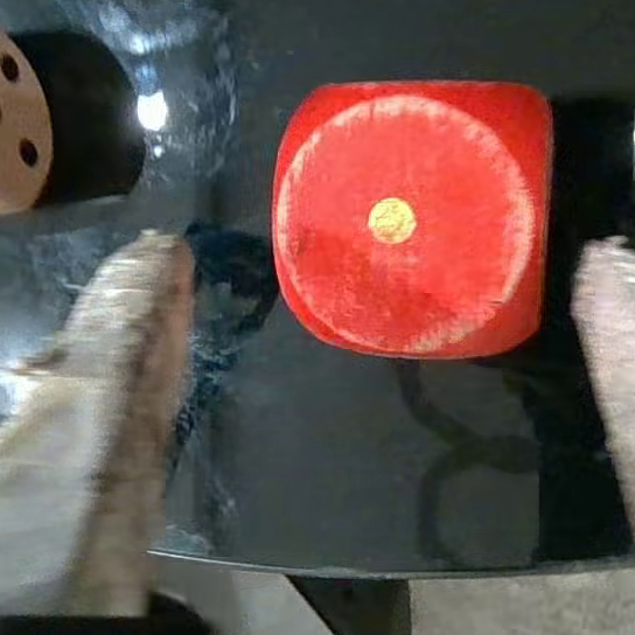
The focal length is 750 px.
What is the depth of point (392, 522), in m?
0.203
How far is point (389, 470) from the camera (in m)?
0.201
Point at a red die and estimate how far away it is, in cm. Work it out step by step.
Position in the image: (411, 178)
Endpoints: (407, 356), (414, 81)
Size in the image = sqrt((414 - 407)**2 + (356 - 81)**2) = 275 px
Physical size ~ 4.9 cm
Distance from the camera = focal length * physical size / size in the image = 750 * 4.9 / 275 = 13.4 cm
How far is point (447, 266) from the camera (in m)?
0.134
